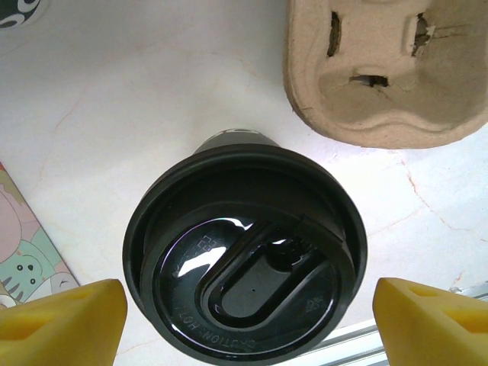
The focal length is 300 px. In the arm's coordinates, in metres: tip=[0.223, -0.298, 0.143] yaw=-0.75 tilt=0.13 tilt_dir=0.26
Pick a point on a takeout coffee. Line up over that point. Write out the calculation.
Takeout coffee: at (244, 263)
Spot straight below the gripper: (248, 289)
Gap right in the picture ~ -0.001 m
Gap up in the picture ~ 0.009 m
Picture right, in the arm's axes = (cos(yaw), sin(yaw)) = (cos(-0.75), sin(-0.75)) = (0.732, -0.682)
Picture up, in the arm's axes = (-sin(yaw), cos(yaw)) = (0.682, 0.732)
Move = gap right * picture right + gap up * picture up = -0.001 * (0.732, -0.682) + 0.009 * (0.682, 0.732) = (0.005, 0.007) m
Goal = tip + move = (0.223, -0.298) + (0.005, 0.007) = (0.228, -0.291) m
Length of the move = sqrt(0.005**2 + 0.007**2) = 0.009 m
Lined up before moving (within 0.02 m)? 0.009 < 0.02, so yes
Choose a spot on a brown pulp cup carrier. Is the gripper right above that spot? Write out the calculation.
Brown pulp cup carrier: at (388, 75)
Spot straight below the gripper: (248, 289)
Gap right in the picture ~ 0.089 m
Gap up in the picture ~ 0.063 m
Picture right, in the arm's axes = (cos(yaw), sin(yaw)) = (cos(-0.75), sin(-0.75)) = (0.732, -0.682)
Picture up, in the arm's axes = (-sin(yaw), cos(yaw)) = (0.682, 0.732)
Move = gap right * picture right + gap up * picture up = 0.089 * (0.732, -0.682) + 0.063 * (0.682, 0.732) = (0.108, -0.015) m
Goal = tip + move = (0.223, -0.298) + (0.108, -0.015) = (0.331, -0.313) m
Length of the move = sqrt(0.108**2 + (-0.015)**2) = 0.109 m
Lined up (within 0.02 m)? 0.109 >= 0.02, so no
